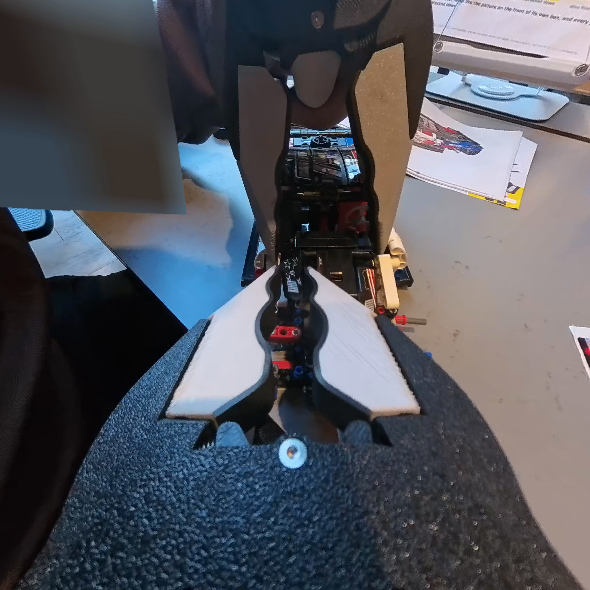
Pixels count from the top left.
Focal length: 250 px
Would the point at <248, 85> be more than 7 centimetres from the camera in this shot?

yes

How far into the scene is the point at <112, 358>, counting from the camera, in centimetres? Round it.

about 29 centimetres

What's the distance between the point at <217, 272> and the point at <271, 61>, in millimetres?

about 151 millimetres

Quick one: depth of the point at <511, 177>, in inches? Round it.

about 12 inches

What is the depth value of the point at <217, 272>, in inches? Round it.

about 9 inches

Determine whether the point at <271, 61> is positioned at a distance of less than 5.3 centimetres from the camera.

no

